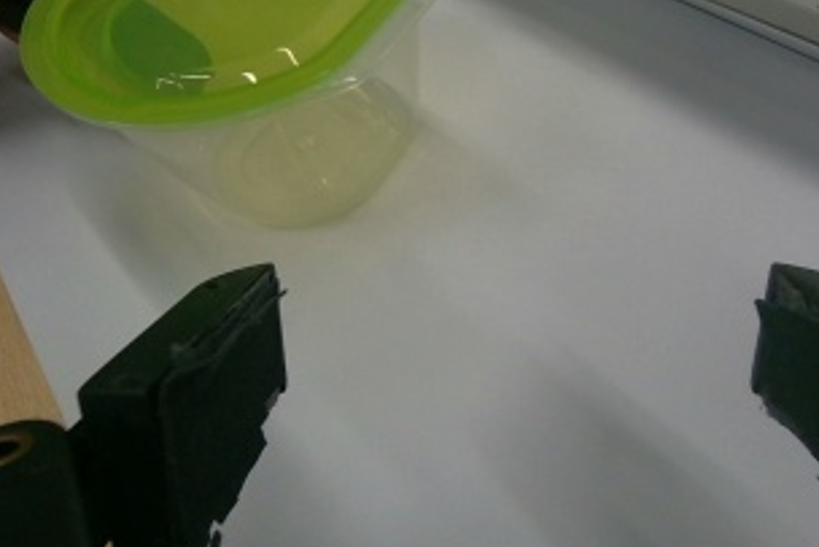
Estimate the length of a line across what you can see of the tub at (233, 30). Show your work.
True size ≈ 11.7 cm
Opposite edges: (36, 83), (416, 83)
Size in the image = 416 - 36 = 380 px
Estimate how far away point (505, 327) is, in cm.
15.9
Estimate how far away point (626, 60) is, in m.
0.21
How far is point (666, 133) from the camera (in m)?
0.19
